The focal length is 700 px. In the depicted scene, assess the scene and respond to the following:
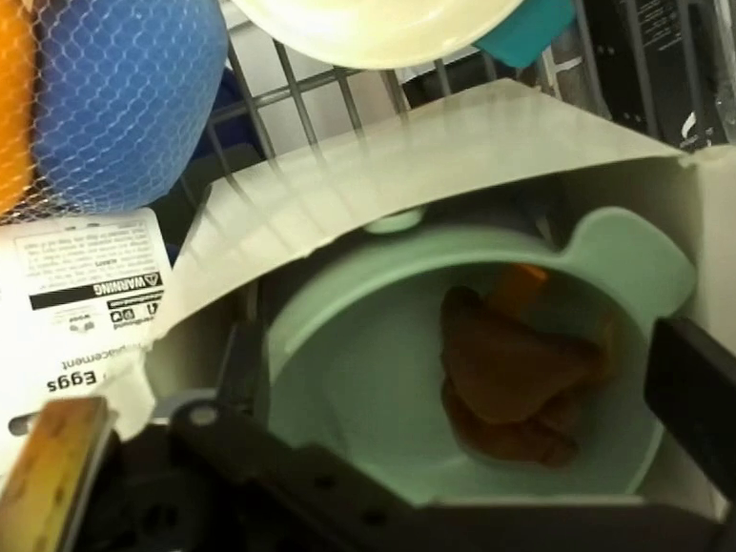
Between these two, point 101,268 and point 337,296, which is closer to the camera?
point 337,296

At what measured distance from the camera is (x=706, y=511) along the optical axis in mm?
208

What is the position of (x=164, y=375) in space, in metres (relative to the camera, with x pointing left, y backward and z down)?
(0.057, -0.194, 0.028)

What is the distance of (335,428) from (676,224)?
0.406 ft

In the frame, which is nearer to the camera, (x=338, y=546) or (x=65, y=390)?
(x=338, y=546)

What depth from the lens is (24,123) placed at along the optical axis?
198mm

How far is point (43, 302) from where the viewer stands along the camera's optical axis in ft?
0.731

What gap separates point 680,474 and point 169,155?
186 mm

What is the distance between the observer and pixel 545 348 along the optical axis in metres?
0.203

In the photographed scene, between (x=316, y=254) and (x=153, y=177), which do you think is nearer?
(x=316, y=254)

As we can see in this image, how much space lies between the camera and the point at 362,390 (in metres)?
0.236

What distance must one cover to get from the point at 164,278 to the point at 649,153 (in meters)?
0.163

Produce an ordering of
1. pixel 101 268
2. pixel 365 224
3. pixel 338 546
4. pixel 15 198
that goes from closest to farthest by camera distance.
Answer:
pixel 338 546, pixel 365 224, pixel 15 198, pixel 101 268

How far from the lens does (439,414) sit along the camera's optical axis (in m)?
0.237

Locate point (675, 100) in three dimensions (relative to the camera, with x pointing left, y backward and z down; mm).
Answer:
(-337, -786, -193)

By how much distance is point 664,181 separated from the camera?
0.179m

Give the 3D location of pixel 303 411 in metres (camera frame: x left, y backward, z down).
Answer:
(0.021, -0.227, 0.044)

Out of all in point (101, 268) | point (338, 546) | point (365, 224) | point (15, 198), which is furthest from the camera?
point (101, 268)

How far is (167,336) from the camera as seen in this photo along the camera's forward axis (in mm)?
192

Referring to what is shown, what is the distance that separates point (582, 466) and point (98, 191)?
0.172m

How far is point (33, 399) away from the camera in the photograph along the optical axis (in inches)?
8.37

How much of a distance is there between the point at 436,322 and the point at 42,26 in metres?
0.146

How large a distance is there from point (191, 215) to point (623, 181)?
163 mm
